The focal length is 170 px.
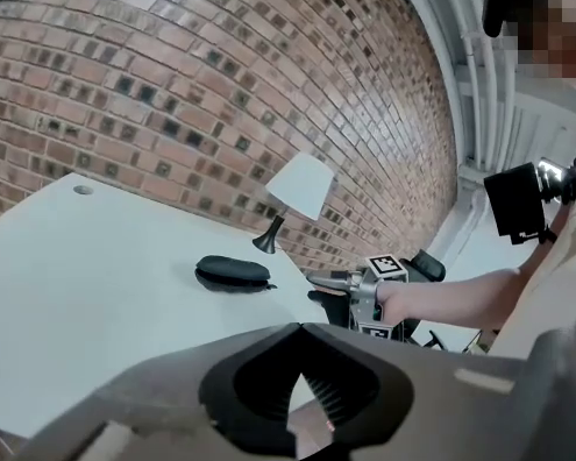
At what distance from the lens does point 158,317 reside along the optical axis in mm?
217

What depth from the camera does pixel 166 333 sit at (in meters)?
0.204

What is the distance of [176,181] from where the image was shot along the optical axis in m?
0.516

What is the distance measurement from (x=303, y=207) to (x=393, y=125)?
82.1 centimetres

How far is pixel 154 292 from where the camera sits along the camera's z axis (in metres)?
0.248

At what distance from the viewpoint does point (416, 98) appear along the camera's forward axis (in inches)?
31.64

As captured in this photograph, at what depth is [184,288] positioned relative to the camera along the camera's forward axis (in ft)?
0.979

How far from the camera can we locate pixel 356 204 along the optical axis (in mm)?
982

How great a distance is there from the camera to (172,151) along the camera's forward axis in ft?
1.544

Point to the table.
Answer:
(57,279)

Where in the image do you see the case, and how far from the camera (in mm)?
[230, 272], 350 mm

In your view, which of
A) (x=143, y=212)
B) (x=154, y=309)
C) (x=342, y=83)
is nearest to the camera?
(x=154, y=309)

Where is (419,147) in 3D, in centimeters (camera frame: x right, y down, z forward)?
(95.5, -62.0, 103.5)

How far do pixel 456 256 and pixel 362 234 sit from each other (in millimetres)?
1897

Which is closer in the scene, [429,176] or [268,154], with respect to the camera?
[268,154]

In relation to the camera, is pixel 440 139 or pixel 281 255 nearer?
pixel 281 255

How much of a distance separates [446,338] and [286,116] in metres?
2.694

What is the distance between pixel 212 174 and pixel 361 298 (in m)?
0.571

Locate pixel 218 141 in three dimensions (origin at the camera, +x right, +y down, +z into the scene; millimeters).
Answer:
(-228, -290, 521)
